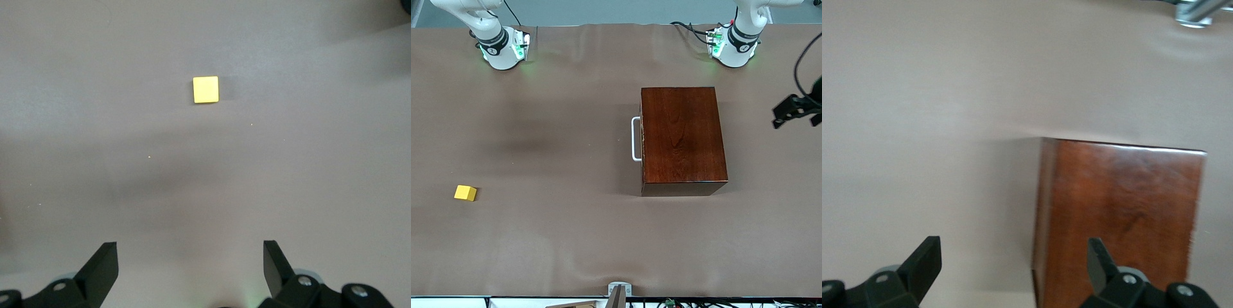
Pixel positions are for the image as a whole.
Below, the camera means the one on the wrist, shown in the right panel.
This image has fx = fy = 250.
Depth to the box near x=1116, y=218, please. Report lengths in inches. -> 16.6 inches
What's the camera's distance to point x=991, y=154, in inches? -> 24.1 inches
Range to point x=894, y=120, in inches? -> 23.4 inches
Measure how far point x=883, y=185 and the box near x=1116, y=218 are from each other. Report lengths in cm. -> 53.8 centimetres
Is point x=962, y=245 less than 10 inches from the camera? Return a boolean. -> False
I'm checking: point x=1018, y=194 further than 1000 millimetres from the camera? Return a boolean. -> False
